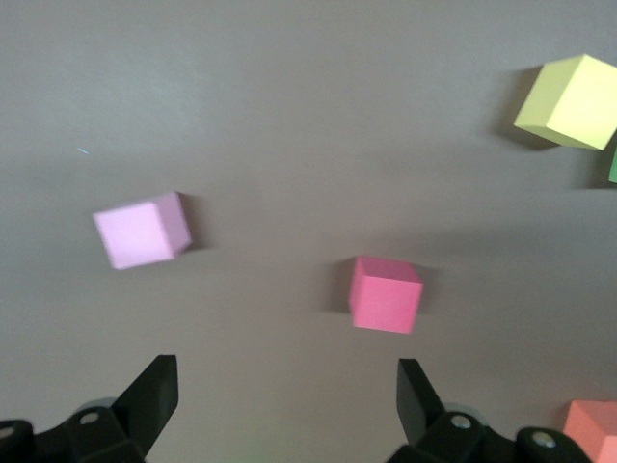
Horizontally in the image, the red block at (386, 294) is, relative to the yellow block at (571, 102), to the left.
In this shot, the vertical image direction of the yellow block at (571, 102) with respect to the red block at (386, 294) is up.
